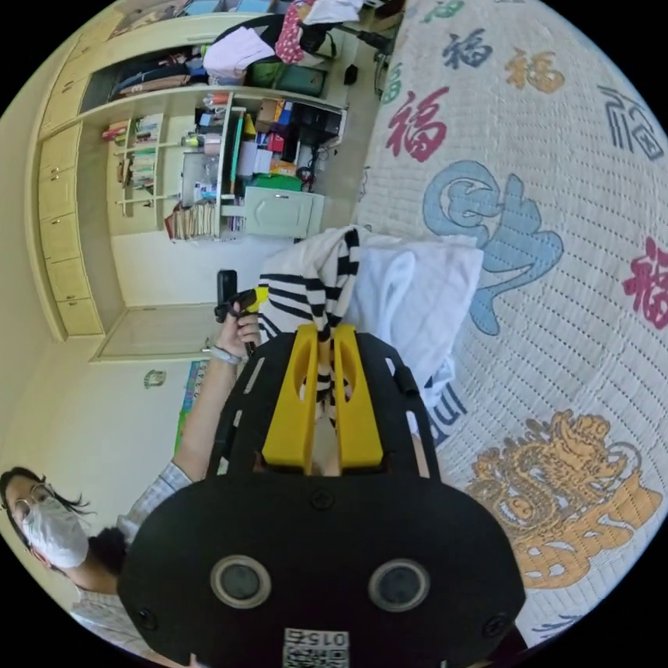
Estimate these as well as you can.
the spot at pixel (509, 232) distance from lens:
0.13 m
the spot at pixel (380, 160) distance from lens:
0.26 m
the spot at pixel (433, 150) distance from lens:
0.17 m
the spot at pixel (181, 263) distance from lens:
1.85 m
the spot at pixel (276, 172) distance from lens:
1.45 m
